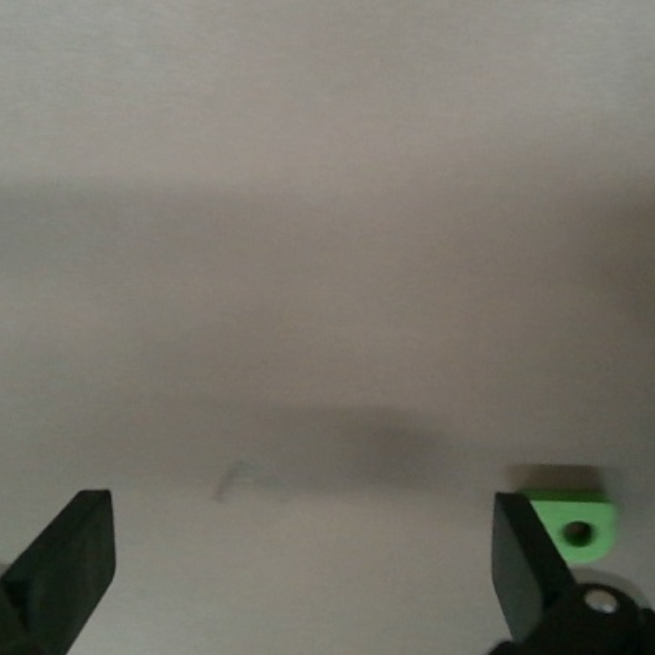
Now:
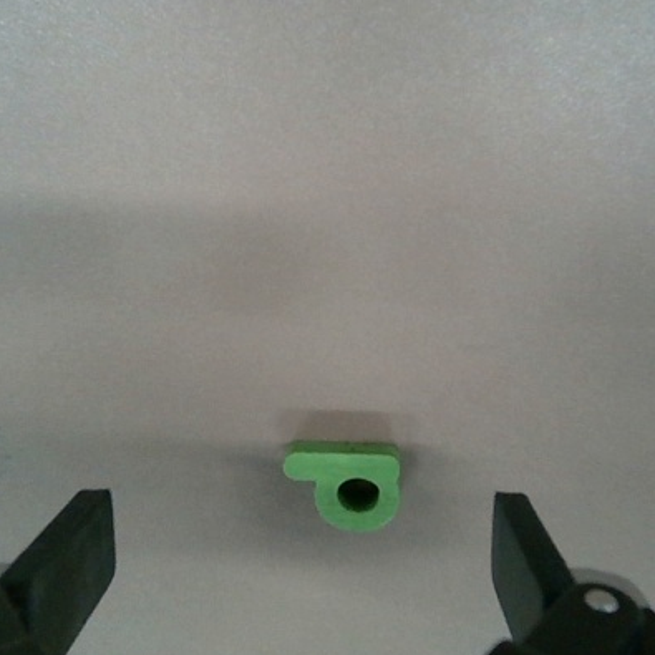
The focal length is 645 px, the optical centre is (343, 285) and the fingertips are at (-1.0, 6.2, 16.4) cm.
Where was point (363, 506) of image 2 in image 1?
[582, 542]
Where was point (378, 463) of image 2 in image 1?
[596, 509]
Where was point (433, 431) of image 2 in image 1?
[639, 482]
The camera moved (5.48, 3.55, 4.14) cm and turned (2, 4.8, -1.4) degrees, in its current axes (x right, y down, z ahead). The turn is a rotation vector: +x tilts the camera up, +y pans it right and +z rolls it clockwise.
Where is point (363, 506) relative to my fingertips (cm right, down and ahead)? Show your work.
Same point in image 1: (582, 542)
Lens distortion: small
Without the rotation = (582, 542) rotated by (-2, -4.8, 1.4) degrees = (519, 566)
Disparity in x = 519 − 363 = 156 px
Pixels from centre = 519 − 343 = 176 px
Depth = (focal length × move right − pixels from centre × move ahead) / disparity = (645 × 5.48 − 176 × 4.14) / 156 = (3534.6 − 728.64) / 156 = 2805.96 / 156 = 18.0 cm
Right of the camera = (x − centre x) × depth / focal length = (363 − 343) × 18.0 / 645 = 0.6 cm
Down from the camera = (y − centre y) × depth / focal length = (506 − 285) × 18.0 / 645 = 6.2 cm
Offset = (right, down, depth) − fingertips = (0.6, 6.2, 18.0) − (-1.0, 6.2, 16.4) = (1.6, 0.0, 1.6) cm
If I closed now, would that point be between the fingertips? maybe
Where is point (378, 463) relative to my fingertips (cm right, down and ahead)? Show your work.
Same point in image 1: (596, 509)
Lens distortion: small
Without the rotation = (596, 509) rotated by (-2, -4.8, 1.4) degrees = (533, 533)
Disparity in x = 533 − 378 = 155 px
Pixels from centre = 533 − 343 = 190 px
Depth = (focal length × move right − pixels from centre × move ahead) / disparity = (645 × 5.48 − 190 × 4.14) / 155 = (3534.6 − 786.6) / 155 = 2748 / 155 = 17.7 cm
Right of the camera = (x − centre x) × depth / focal length = (378 − 343) × 17.7 / 645 = 1.0 cm
Down from the camera = (y − centre y) × depth / focal length = (463 − 285) × 17.7 / 645 = 4.9 cm
Offset = (right, down, depth) − fingertips = (1.0, 4.9, 17.7) − (-1.0, 6.2, 16.4) = (2.0, -1.3, 1.3) cm
If I closed now, would that point be between the fingertips? maybe
